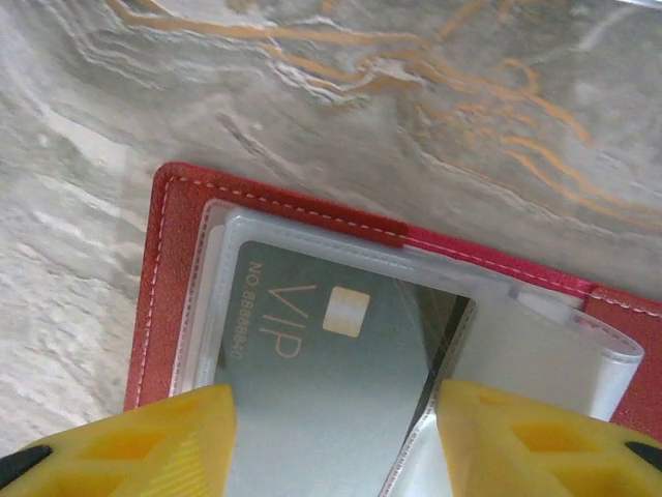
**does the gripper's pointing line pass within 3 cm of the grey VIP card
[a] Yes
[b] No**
[a]

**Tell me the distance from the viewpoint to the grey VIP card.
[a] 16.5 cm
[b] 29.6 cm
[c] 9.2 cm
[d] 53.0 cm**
[c]

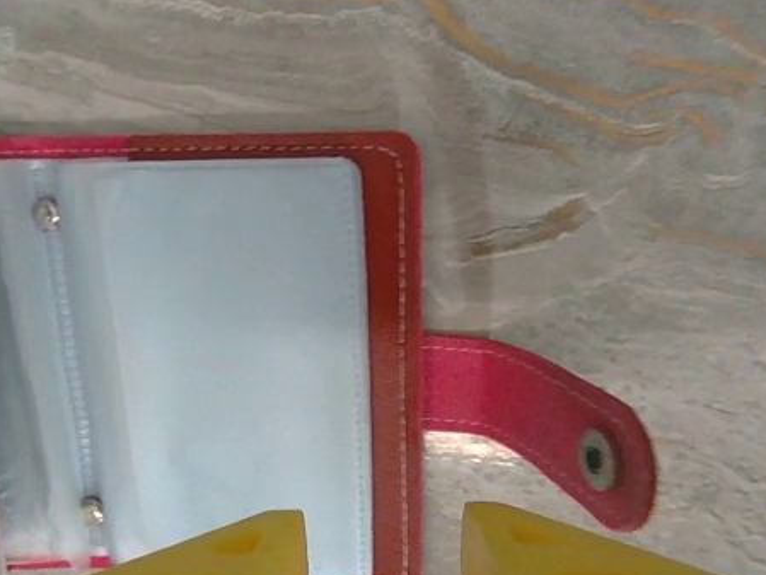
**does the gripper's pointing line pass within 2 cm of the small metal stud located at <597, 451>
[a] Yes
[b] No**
[b]

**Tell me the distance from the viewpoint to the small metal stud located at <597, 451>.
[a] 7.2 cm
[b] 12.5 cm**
[b]

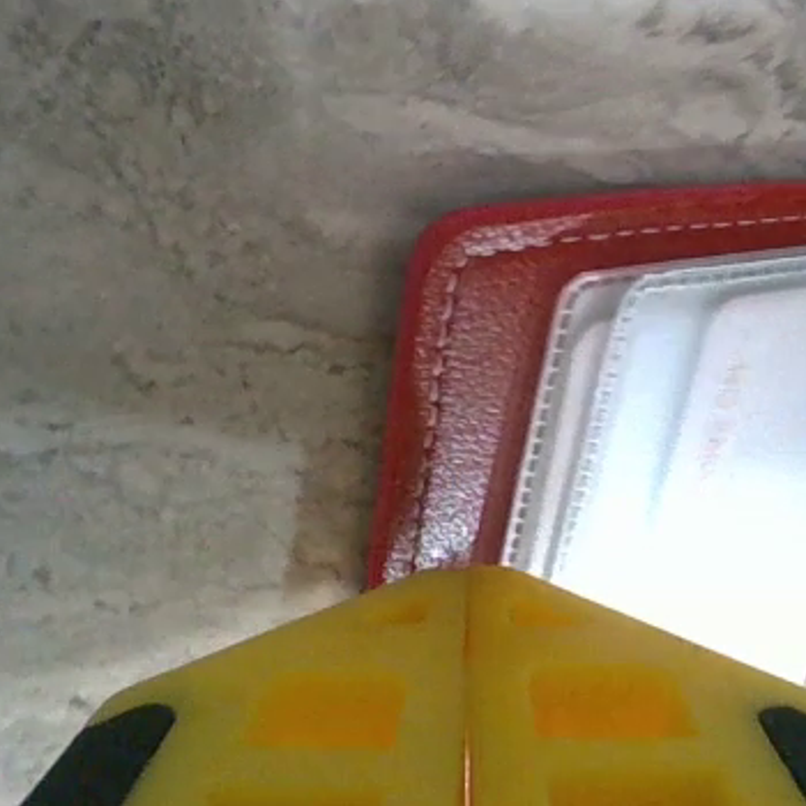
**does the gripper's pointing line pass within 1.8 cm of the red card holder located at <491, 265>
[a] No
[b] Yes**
[a]

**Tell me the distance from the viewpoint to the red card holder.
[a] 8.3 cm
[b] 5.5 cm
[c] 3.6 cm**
[a]

